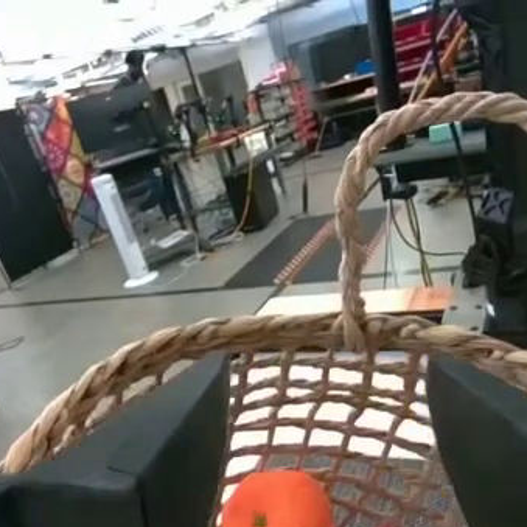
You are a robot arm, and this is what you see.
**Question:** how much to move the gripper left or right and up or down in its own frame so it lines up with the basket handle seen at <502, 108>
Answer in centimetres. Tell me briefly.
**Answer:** It's 7.6 cm right and 5.3 cm up.

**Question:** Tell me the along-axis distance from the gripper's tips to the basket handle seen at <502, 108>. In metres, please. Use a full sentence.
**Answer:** The forward distance from the fingertips along the tool axis to the basket handle seen at <502, 108> is 0.113 m.

